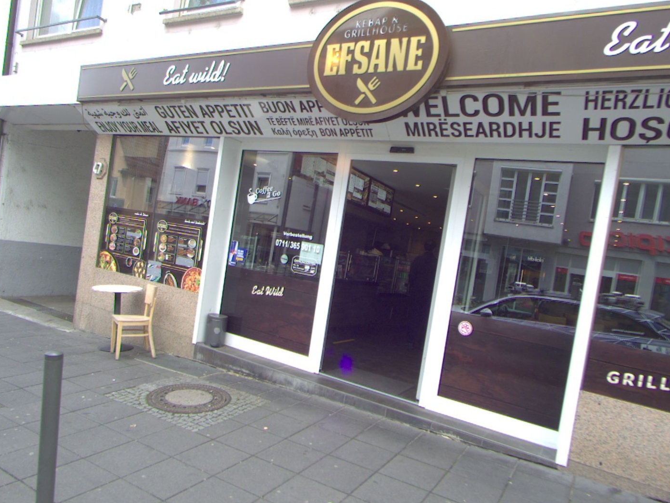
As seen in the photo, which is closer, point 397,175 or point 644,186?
point 644,186

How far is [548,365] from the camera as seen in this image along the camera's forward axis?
13.3ft

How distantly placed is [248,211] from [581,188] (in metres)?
4.26

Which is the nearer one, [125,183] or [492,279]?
[125,183]

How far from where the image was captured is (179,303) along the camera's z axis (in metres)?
5.87

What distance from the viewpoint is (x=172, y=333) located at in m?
5.89

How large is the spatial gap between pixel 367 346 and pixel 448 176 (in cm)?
267

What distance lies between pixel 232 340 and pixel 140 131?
9.83ft

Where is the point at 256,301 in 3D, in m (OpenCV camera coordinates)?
(-0.95, 0.58, 5.63)

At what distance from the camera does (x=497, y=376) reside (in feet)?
13.9

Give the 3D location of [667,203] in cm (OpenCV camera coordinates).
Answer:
(425, -58, 617)

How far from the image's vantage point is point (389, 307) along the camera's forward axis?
9742 millimetres

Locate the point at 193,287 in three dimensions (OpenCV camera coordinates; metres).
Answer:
(-1.76, 0.43, 5.81)

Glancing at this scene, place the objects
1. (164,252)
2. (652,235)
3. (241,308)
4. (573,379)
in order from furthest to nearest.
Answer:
(652,235) → (164,252) → (241,308) → (573,379)

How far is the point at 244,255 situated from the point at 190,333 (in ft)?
3.74

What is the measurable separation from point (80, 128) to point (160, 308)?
11.8 ft

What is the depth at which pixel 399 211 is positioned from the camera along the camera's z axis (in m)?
10.8

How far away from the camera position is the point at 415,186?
25.9 feet

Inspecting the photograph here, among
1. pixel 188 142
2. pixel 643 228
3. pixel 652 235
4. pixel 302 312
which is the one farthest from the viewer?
pixel 652 235

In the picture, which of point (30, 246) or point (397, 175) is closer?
point (397, 175)

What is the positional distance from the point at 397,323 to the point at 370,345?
3.03 m

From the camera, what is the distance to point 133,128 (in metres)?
6.44

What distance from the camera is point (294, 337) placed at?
5.33 metres
